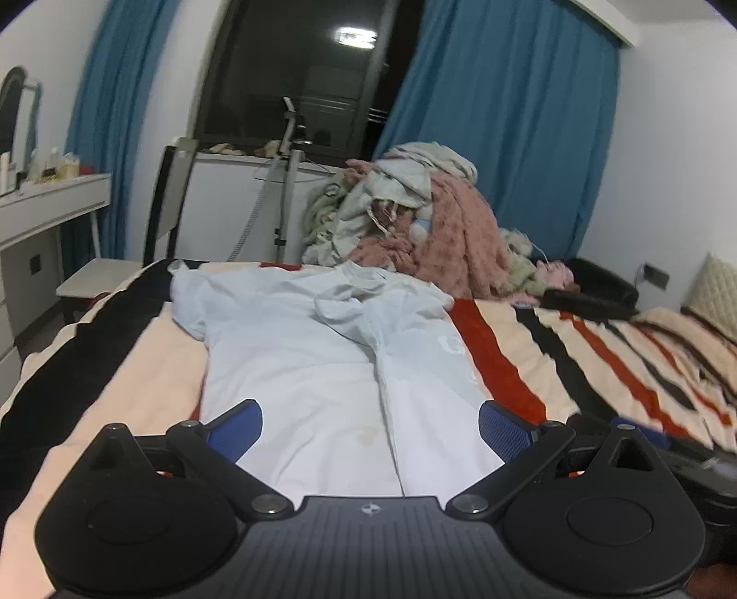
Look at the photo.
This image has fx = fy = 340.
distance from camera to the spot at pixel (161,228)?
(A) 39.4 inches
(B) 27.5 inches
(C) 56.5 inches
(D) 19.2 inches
(A)

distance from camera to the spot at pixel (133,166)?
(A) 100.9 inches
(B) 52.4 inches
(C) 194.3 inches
(B)

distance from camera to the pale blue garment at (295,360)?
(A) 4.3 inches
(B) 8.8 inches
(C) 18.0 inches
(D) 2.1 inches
(C)

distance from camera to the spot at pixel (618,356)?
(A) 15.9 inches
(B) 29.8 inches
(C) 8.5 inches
(B)

